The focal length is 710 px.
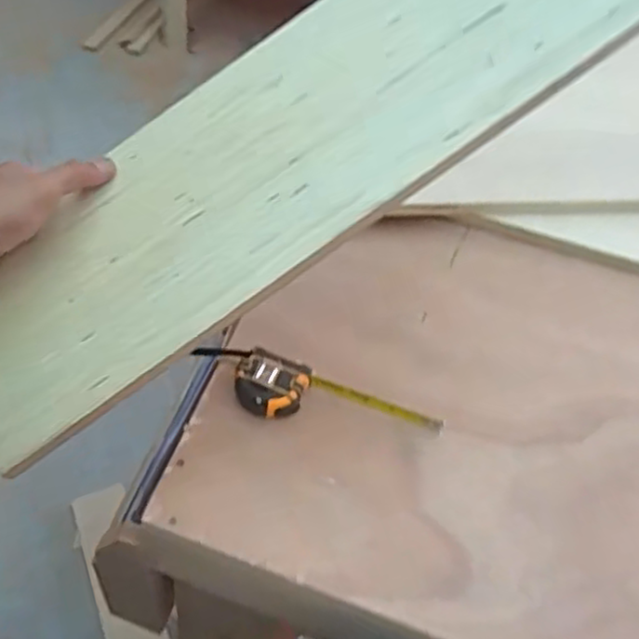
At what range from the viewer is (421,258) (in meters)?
0.813

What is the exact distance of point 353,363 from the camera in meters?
0.734

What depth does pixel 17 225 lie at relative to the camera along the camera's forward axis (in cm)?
50.2

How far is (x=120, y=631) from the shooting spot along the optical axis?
4.244 ft

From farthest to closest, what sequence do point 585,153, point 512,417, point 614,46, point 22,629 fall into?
point 22,629 > point 585,153 > point 512,417 > point 614,46

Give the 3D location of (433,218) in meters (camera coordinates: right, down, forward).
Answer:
(0.134, -0.121, 0.843)

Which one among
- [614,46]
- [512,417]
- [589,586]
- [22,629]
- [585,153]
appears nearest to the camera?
[614,46]

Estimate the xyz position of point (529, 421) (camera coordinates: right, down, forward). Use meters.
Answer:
(0.204, 0.098, 0.713)

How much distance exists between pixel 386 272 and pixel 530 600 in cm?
35.4

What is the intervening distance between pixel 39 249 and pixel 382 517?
366 mm

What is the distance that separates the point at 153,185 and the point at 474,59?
10.28 inches

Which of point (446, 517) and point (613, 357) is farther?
point (613, 357)

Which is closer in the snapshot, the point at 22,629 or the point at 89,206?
the point at 89,206

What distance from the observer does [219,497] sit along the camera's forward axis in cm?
63.0

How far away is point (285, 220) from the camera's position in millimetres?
518

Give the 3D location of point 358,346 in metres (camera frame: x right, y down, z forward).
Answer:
(0.039, 0.026, 0.745)

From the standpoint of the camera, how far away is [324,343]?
0.746m

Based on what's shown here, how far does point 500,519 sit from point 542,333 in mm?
218

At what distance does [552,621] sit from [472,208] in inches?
17.91

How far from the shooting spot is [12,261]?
0.550 m

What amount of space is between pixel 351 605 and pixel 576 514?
0.229 m

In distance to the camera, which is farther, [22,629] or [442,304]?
[22,629]

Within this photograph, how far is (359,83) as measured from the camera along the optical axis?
0.538m
